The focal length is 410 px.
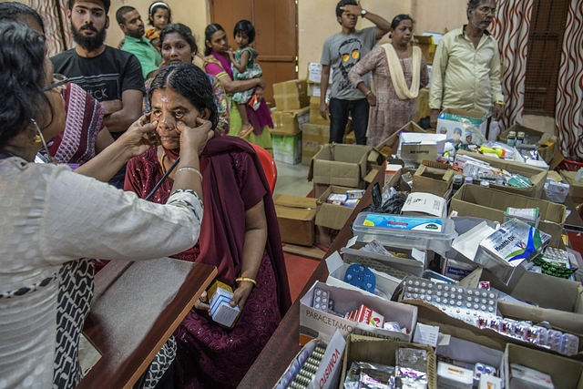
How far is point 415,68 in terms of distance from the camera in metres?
3.74

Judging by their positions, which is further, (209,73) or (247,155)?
(209,73)

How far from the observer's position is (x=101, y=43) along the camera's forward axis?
2412 millimetres

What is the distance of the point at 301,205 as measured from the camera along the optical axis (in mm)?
3246

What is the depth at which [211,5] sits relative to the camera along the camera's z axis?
667 centimetres

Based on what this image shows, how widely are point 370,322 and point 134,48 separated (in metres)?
3.26

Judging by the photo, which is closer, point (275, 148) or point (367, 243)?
point (367, 243)

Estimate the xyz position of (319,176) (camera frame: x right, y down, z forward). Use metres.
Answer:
(0.22, -0.14, 3.18)

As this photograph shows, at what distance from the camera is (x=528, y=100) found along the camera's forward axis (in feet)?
16.3

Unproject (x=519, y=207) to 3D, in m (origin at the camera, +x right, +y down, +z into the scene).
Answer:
(0.89, 0.05, 1.59)

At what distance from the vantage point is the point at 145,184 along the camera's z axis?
169cm

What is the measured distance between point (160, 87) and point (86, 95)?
58cm

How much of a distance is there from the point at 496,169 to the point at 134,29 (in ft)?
10.4

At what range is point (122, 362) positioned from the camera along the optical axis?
0.93m

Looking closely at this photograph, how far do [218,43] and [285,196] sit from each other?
1584 millimetres

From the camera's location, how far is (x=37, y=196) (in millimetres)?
796

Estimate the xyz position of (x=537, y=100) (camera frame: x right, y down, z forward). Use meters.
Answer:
(2.96, -1.13, 4.91)

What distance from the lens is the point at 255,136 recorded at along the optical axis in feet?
13.0

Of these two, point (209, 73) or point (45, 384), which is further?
point (209, 73)

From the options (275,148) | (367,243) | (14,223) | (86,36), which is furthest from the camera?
(275,148)

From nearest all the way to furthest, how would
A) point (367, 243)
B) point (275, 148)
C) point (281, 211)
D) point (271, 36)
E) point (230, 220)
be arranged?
point (367, 243) → point (230, 220) → point (281, 211) → point (275, 148) → point (271, 36)

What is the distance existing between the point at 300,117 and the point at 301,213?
2.28 m

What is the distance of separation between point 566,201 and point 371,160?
1377 mm
